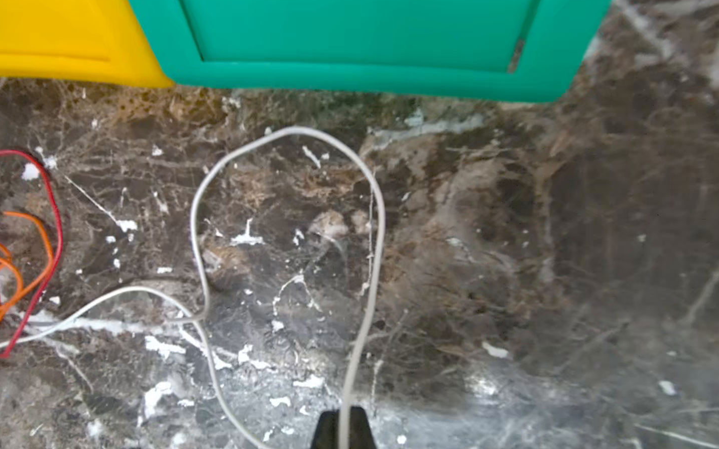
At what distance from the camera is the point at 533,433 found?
4.99 inches

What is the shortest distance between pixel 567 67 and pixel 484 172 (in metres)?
0.04

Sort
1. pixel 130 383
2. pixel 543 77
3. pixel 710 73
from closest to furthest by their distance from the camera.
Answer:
1. pixel 543 77
2. pixel 710 73
3. pixel 130 383

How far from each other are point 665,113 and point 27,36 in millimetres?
213

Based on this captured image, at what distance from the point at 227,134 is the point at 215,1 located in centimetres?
5.5

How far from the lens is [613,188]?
12.2cm

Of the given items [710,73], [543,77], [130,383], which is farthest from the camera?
[130,383]

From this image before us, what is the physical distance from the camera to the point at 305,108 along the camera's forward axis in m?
0.14

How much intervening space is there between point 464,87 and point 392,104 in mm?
38

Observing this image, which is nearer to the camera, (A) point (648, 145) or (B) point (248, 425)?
(A) point (648, 145)

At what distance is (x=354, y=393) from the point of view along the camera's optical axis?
0.442 ft

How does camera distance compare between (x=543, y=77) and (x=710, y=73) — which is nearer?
(x=543, y=77)

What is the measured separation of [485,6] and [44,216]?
19.6 centimetres

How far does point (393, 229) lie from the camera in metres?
0.13

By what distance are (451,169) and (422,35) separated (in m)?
0.05

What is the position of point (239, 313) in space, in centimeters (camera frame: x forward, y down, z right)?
(14.0, 3.5, -5.1)

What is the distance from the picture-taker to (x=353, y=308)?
0.13 m

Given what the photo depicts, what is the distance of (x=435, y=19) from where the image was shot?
8.9 cm

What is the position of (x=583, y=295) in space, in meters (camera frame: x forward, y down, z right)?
(0.124, 0.024, 0.079)

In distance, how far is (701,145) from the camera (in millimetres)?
119

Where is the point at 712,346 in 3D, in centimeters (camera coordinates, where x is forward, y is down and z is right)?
(11.9, 3.9, 11.9)

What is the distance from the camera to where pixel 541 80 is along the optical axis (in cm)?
9.3

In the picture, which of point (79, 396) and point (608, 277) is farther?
point (79, 396)
